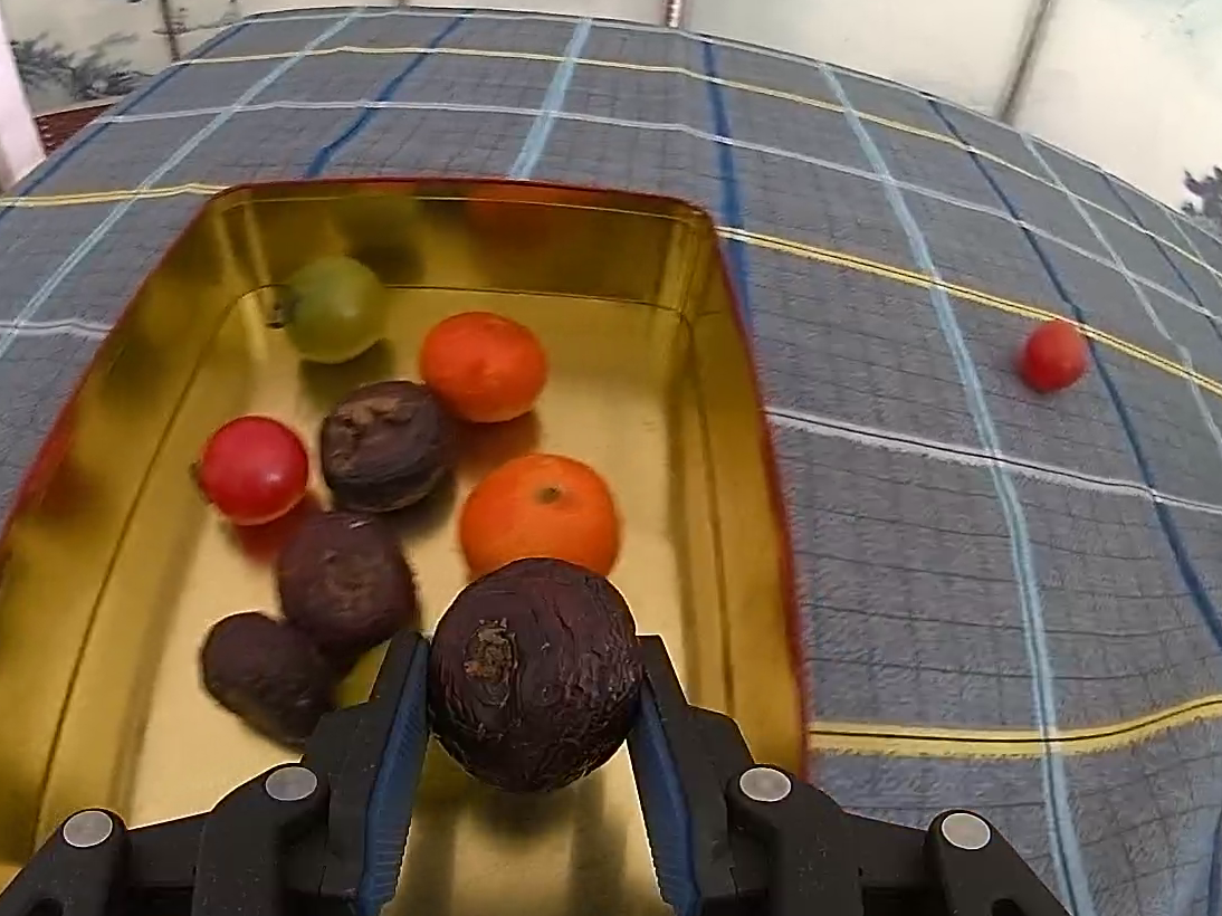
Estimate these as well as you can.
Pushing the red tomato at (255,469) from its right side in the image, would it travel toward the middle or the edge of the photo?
the edge
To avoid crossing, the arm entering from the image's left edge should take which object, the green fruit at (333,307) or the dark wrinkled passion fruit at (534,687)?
the green fruit
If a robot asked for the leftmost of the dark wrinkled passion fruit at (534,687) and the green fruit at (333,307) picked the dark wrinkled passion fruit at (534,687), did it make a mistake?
yes
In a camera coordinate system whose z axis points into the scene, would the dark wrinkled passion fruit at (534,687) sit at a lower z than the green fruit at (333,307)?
yes
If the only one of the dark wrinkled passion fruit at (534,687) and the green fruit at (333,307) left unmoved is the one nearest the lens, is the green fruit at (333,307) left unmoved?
no
